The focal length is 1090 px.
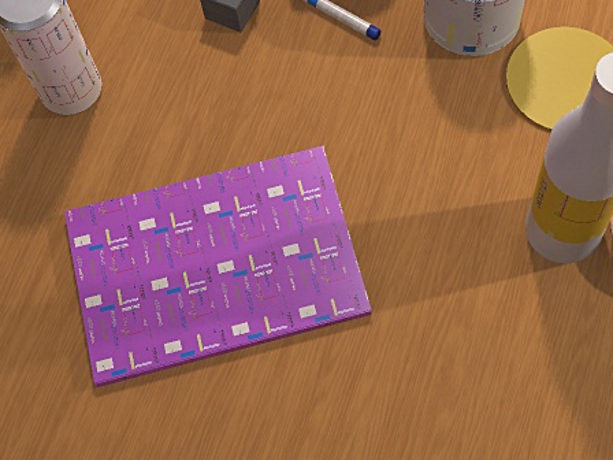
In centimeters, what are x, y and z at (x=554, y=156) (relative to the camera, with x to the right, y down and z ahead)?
(16.5, -4.9, 72.0)

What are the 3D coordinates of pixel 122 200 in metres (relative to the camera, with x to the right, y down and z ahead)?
(-0.147, -0.024, 0.875)

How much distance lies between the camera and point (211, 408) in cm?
81.3

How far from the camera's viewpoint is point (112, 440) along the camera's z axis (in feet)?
2.655

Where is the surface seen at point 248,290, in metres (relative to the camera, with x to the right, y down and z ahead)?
(-0.044, 0.047, 0.838)

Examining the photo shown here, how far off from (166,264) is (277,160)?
0.402ft

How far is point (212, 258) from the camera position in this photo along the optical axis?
0.851 metres

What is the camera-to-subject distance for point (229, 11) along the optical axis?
919 millimetres

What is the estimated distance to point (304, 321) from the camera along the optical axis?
2.707ft

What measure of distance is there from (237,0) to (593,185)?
0.358 meters

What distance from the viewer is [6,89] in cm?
93.6

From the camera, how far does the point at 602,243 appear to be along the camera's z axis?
0.844m

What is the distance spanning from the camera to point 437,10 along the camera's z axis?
0.879 meters

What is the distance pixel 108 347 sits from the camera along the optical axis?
0.827 m

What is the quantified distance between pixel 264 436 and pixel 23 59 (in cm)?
34.1
